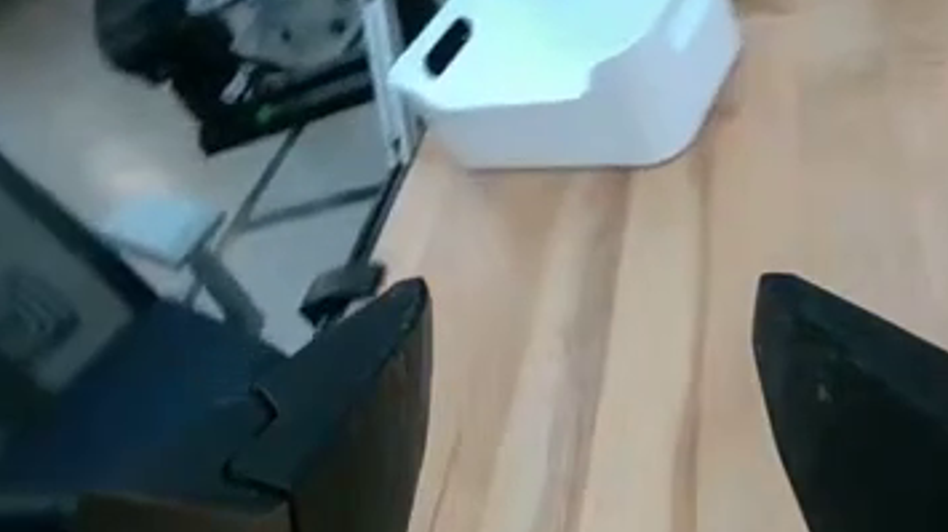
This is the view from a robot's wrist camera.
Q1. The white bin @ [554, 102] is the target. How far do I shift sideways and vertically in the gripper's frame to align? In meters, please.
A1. It's 0.014 meters to the right and 0.082 meters down in the gripper's frame.

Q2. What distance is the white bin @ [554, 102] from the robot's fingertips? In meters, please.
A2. Looks like 0.377 meters.

